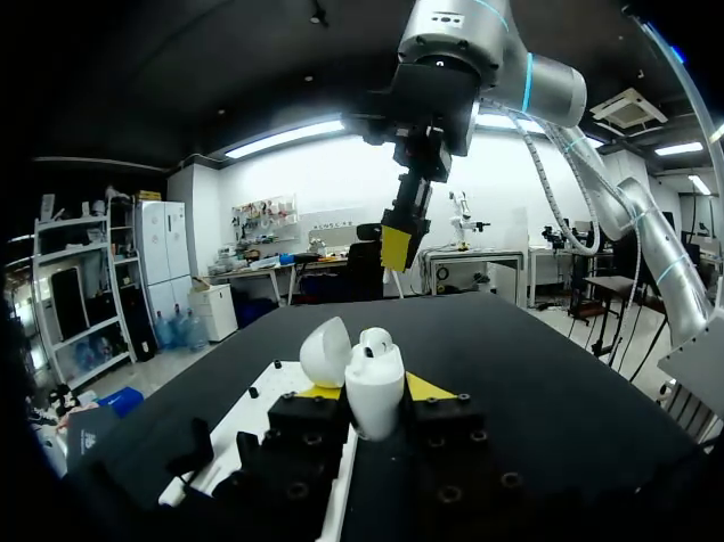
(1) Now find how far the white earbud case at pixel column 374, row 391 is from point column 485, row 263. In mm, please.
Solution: approx 3257mm
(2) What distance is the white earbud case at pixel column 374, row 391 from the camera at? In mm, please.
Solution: Its depth is about 93mm.
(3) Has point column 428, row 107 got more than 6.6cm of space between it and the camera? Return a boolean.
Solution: True
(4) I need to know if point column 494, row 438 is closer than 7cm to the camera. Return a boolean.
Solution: False
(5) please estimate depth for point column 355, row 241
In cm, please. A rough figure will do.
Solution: That's 310cm.
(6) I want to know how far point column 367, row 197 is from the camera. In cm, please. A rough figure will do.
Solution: About 305cm from the camera.
